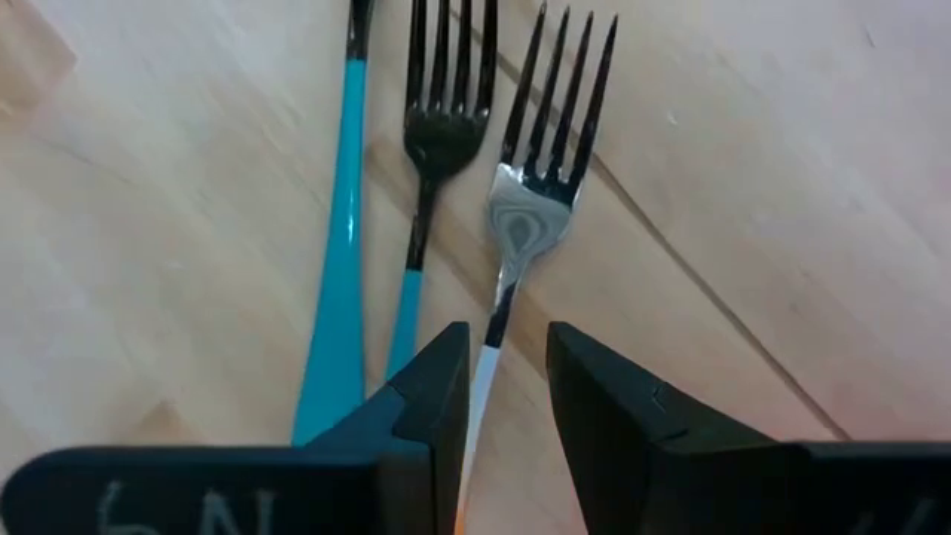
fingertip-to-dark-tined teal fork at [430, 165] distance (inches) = 2
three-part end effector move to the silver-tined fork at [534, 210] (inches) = right by 0, up by 1, forward by 1
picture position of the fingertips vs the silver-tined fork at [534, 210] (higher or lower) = lower
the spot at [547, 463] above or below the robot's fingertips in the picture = below
